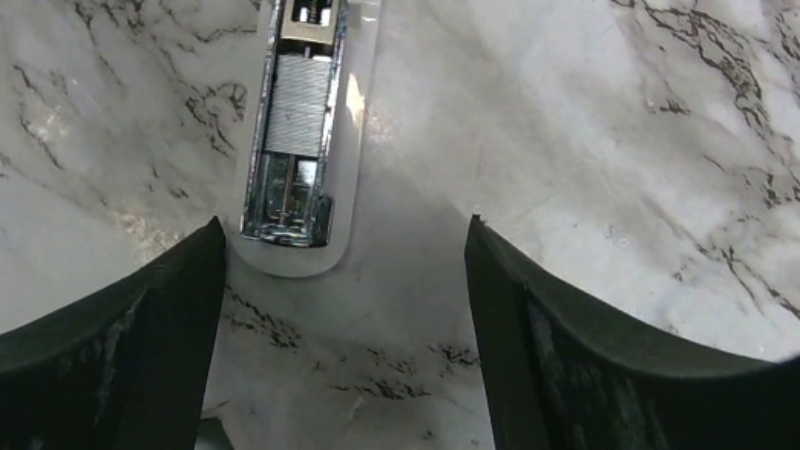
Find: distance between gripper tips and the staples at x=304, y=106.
About 4 cm.

